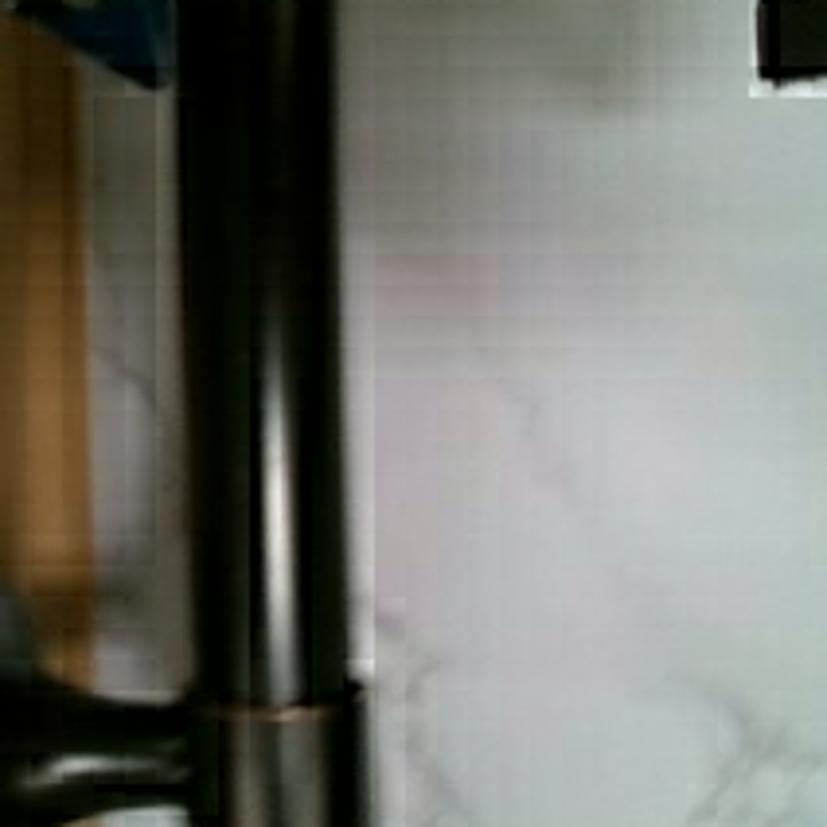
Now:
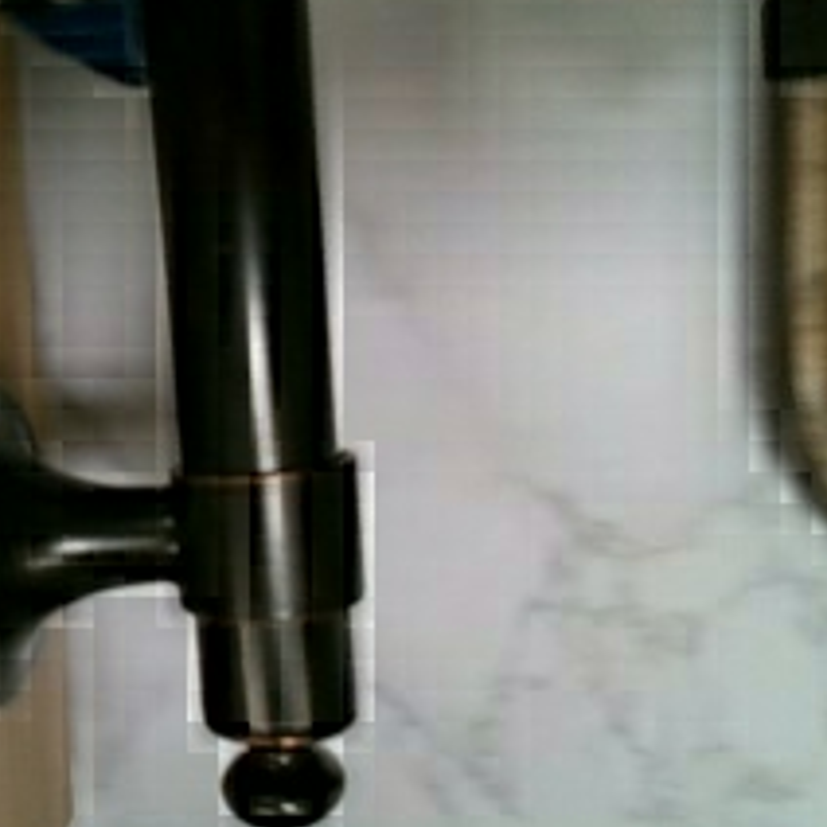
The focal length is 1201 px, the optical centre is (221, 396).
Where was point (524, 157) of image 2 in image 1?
[701, 342]
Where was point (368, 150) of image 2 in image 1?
[537, 325]
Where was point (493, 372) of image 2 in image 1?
[662, 561]
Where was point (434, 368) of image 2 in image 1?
[599, 554]
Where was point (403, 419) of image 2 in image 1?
[564, 606]
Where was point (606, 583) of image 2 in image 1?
[776, 792]
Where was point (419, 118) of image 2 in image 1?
[592, 296]
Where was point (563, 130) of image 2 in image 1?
[742, 317]
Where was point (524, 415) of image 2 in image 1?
[694, 608]
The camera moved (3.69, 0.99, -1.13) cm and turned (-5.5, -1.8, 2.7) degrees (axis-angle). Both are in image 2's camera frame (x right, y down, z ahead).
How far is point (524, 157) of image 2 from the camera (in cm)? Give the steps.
Same point in image 1: (701, 342)
Lens distortion: small
Corrected for the turn = (701, 342) rotated by (5.5, 1.8, -2.7) degrees = (744, 200)
Parallax in x = 744 − 524 = 220 px
Pixels from centre = 744 − 221 = 523 px
Depth = (focal length × move right − pixels from centre × move ahead) / parallax = (1201 × 3.69 − 523 × (-1.13)) / 220 = (4431.69 − (-590.99)) / 220 = 5022.68 / 220 = 22.8 cm
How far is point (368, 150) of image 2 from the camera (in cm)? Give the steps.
Same point in image 1: (537, 325)
Lens distortion: small
Corrected for the turn = (537, 325) rotated by (5.5, 1.8, -2.7) degrees = (575, 191)
Parallax in x = 575 − 368 = 207 px
Pixels from centre = 575 − 221 = 354 px
Depth = (focal length × move right − pixels from centre × move ahead) / parallax = (1201 × 3.69 − 354 × (-1.13)) / 207 = (4431.69 − (-400.02)) / 207 = 4831.71 / 207 = 23.3 cm
